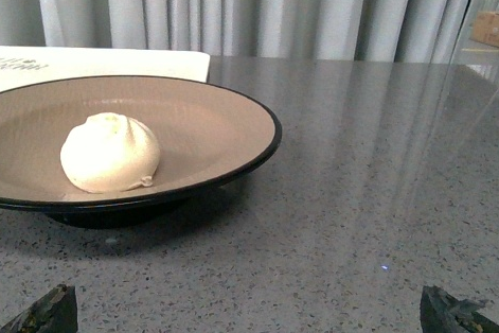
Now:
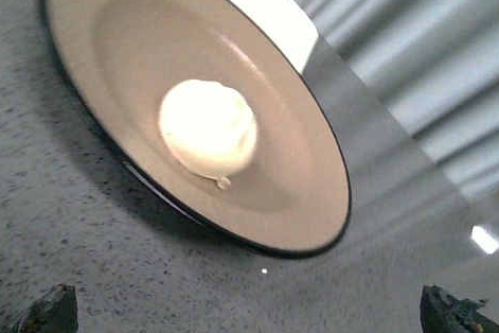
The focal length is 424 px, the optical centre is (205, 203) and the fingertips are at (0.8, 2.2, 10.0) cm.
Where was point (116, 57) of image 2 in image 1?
[14, 165]
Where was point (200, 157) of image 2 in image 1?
[111, 174]
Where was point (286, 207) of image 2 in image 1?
[216, 159]
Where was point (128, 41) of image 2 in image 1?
[23, 151]
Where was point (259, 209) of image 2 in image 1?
[193, 173]
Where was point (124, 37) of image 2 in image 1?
[18, 151]
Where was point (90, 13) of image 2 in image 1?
out of view
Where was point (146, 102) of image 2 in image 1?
[57, 176]
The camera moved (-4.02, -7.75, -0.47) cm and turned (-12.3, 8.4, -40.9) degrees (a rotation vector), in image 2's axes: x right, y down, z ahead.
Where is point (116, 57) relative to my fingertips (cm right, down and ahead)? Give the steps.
Same point in image 1: (14, 165)
Lens distortion: small
Corrected for the turn = (14, 165) rotated by (12.3, -8.4, 40.9) degrees = (39, -90)
Parallax in y = -90 − 57 = -147 px
Pixels from centre = -90 − 203 = -293 px
Depth = (focal length × move down − pixels from centre × move ahead) ÷ parallax = (424 × (-7.75) − (-293) × (-0.47)) ÷ (-147) = (-3286 − 137.71) ÷ (-147) = -3423.71 ÷ (-147) = 23.3 cm
Right of the camera = (x − centre x) × depth ÷ focal length = (116 − 205) × 23.3 ÷ 424 = -4.9 cm
Down from the camera = (y − centre y) × depth ÷ focal length = (57 − 203) × 23.3 ÷ 424 = -8.0 cm
Offset = (right, down, depth) − fingertips = (-4.9, -8.0, 23.3) − (0.8, 2.2, 10.0) = (-5.7, -10.2, 13.3) cm
Between the fingers? no
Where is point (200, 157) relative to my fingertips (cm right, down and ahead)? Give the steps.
Same point in image 1: (111, 174)
Lens distortion: small
Corrected for the turn = (111, 174) rotated by (12.3, -8.4, 40.9) degrees = (121, 1)
Parallax in y = 1 − 157 = -156 px
Pixels from centre = 1 − 203 = -202 px
Depth = (focal length × move down − pixels from centre × move ahead) ÷ parallax = (424 × (-7.75) − (-202) × (-0.47)) ÷ (-156) = (-3286 − 94.94) ÷ (-156) = -3380.94 ÷ (-156) = 21.7 cm
Right of the camera = (x − centre x) × depth ÷ focal length = (200 − 205) × 21.7 ÷ 424 = -0.3 cm
Down from the camera = (y − centre y) × depth ÷ focal length = (157 − 203) × 21.7 ÷ 424 = -2.4 cm
Offset = (right, down, depth) − fingertips = (-0.3, -2.4, 21.7) − (0.8, 2.2, 10.0) = (-1.1, -4.6, 11.7) cm
Between the fingers? no
